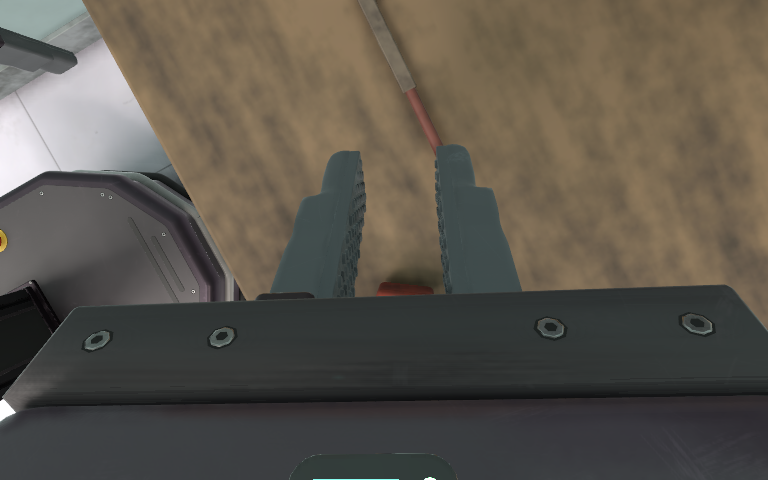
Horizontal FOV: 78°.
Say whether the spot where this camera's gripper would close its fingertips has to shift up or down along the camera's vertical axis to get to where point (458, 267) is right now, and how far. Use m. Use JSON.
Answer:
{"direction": "down", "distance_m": 0.029}

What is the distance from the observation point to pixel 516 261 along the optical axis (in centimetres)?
23.6

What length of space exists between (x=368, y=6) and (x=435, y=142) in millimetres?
71

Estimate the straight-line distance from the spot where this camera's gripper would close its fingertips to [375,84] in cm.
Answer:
8.6

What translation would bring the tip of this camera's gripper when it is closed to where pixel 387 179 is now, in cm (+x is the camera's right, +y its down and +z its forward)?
(-0.4, -0.8, 7.3)

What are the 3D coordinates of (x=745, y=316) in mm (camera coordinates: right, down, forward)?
(53, 11, 69)

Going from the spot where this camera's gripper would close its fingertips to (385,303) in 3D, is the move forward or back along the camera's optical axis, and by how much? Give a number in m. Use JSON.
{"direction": "back", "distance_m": 0.085}

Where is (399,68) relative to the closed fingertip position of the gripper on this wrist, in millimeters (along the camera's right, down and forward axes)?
(2, -59, 62)

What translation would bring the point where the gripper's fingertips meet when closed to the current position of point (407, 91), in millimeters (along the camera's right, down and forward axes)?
(6, -48, 62)

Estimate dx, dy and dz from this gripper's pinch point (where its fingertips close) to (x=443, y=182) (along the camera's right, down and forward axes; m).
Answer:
(0.012, 0.006, -0.027)

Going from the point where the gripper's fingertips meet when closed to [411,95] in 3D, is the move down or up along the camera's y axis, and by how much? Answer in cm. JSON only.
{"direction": "up", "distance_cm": 4.6}

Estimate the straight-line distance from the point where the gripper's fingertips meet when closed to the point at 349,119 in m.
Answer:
0.083

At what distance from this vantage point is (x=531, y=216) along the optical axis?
233mm

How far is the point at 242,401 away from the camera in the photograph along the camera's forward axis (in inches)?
2.62

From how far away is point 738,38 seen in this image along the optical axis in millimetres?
215

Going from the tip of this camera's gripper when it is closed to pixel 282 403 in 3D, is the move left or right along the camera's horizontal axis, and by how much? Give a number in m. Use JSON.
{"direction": "left", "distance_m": 0.019}

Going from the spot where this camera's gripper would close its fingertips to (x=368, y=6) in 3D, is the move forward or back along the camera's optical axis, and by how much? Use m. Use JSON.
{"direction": "forward", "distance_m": 0.059}

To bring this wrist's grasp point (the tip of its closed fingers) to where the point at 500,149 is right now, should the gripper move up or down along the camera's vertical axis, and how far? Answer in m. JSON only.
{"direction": "up", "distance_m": 0.021}
